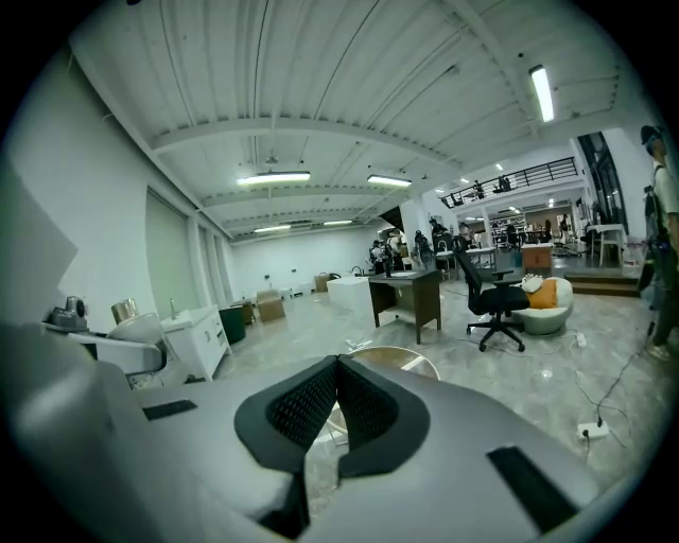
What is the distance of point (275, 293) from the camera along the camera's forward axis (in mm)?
4023

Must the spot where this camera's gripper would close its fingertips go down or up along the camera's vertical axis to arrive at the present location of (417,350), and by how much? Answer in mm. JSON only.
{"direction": "down", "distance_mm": 746}

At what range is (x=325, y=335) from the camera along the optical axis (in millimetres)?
2391

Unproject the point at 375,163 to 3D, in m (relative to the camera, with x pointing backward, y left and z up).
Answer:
(-2.908, -0.732, 2.339)

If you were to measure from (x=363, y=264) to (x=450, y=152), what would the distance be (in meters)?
4.457

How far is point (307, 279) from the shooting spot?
5685mm

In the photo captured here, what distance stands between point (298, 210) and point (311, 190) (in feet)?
4.673

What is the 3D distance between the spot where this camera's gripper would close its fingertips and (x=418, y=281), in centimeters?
168.6

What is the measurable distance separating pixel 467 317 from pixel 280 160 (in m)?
3.791

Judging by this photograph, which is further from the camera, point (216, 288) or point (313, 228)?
point (313, 228)

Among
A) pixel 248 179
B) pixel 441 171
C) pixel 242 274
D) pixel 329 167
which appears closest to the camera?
pixel 248 179

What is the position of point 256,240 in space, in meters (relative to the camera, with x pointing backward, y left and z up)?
(-5.242, 2.963, 1.266)

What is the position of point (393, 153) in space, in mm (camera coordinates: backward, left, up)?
(-2563, -1023, 2363)

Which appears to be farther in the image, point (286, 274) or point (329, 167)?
point (286, 274)

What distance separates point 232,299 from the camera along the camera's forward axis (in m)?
4.365

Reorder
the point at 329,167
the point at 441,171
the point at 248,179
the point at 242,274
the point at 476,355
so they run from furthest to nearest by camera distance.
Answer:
the point at 242,274 > the point at 441,171 > the point at 329,167 > the point at 248,179 > the point at 476,355

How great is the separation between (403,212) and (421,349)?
4998 mm

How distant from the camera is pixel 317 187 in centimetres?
355.6

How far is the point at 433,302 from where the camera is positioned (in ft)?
5.610

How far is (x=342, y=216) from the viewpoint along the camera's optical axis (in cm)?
550.2

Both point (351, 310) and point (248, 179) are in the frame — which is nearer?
point (248, 179)

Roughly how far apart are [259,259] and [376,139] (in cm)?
499.7

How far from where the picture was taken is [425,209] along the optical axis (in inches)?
182.74

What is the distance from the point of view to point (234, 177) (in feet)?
7.640

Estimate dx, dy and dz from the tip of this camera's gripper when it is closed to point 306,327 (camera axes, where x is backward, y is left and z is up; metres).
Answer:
(-2.745, 0.616, -0.894)

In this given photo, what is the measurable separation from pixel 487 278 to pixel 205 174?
20.151 ft

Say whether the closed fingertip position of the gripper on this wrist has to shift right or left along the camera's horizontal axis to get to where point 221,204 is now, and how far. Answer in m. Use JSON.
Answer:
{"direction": "left", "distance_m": 2.490}
